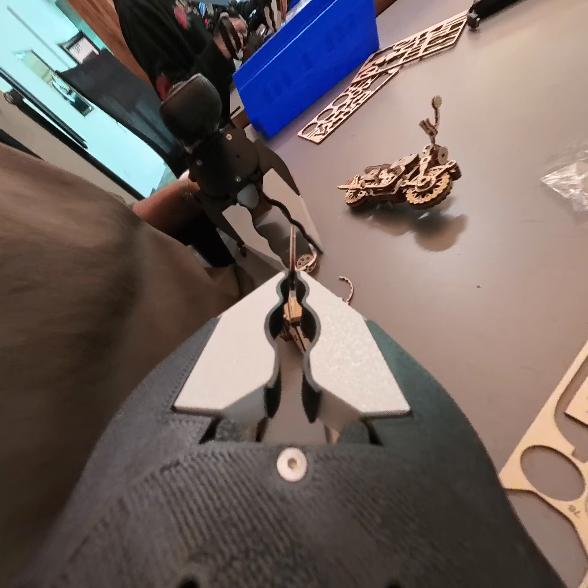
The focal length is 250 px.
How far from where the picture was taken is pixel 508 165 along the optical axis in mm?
214

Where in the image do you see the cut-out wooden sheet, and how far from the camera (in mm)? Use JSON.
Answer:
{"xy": [540, 445], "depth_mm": 126}

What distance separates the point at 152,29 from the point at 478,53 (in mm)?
1189

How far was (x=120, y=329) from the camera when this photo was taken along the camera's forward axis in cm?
21.5

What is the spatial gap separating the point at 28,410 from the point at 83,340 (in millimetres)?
53

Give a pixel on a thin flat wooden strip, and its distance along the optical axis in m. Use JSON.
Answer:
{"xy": [292, 251], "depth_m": 0.159}

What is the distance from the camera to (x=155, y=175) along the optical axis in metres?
4.116

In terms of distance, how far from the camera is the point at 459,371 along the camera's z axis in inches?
6.34

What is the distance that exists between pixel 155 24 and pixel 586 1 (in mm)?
1259

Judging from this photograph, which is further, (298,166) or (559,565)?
(298,166)

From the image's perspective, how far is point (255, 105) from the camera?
49.0 cm

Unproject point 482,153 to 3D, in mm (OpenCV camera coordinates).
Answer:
(180, -134, 235)

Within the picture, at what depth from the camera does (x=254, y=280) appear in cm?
32.2

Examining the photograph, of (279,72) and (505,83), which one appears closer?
(505,83)

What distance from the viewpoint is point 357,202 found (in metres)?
0.274

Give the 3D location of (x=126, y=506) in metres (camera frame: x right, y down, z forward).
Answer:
(-0.030, 0.038, 0.044)

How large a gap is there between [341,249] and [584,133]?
0.679ft

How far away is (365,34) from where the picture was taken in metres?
0.454

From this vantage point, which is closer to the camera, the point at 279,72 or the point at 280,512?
the point at 280,512
